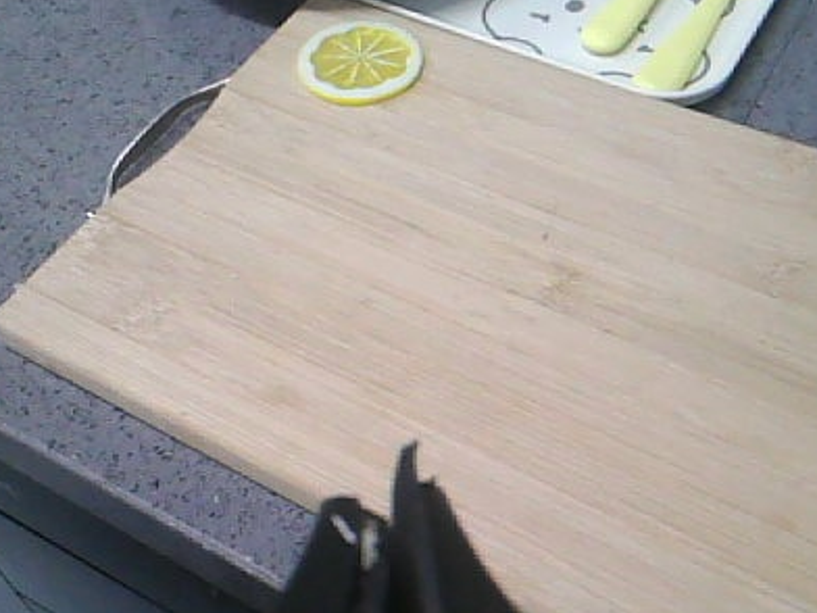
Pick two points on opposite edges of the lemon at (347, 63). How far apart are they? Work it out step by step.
Physical size ≈ 5.7 cm
Opposite edges: (299, 63), (422, 63)
Size in pixels = 422 − 299 = 123 px
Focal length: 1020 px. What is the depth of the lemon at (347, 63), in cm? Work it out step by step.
Depth = focal length × physical size ÷ size in pixels = 1020 × 5.7 ÷ 123 = 47.3 cm
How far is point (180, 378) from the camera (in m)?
0.376
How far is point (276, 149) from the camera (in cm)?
44.7
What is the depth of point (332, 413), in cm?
36.3
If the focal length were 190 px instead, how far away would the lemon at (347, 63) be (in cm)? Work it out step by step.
Depth = focal length × physical size ÷ size in pixels = 190 × 5.7 ÷ 123 = 8.8 cm
